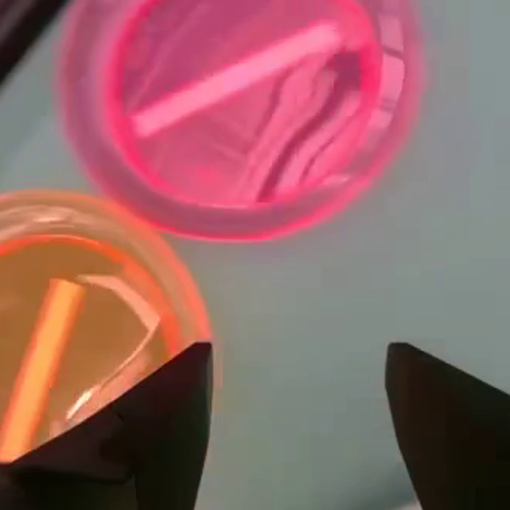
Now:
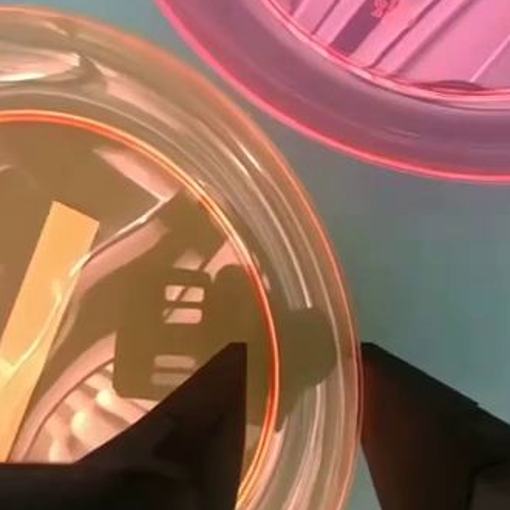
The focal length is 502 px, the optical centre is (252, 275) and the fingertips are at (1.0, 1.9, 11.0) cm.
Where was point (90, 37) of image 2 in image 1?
[65, 198]
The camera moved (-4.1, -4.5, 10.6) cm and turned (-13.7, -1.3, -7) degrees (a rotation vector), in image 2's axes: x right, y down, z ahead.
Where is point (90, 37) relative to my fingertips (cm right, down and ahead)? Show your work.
In image 1: (65, 198)
Lens distortion: too large to triangulate
Depth by eye ≈ 10.5 cm
Right of the camera = (x - centre x) × depth / focal length = (90 - 252) × 10.5 / 502 = -3.4 cm
Down from the camera = (y - centre y) × depth / focal length = (37 - 275) × 10.5 / 502 = -5.0 cm
Offset = (right, down, depth) - fingertips = (-3.4, -5.0, 10.5) - (1.0, 1.9, 11.0) = (-4.4, -6.9, -0.5) cm
Between the fingers? no
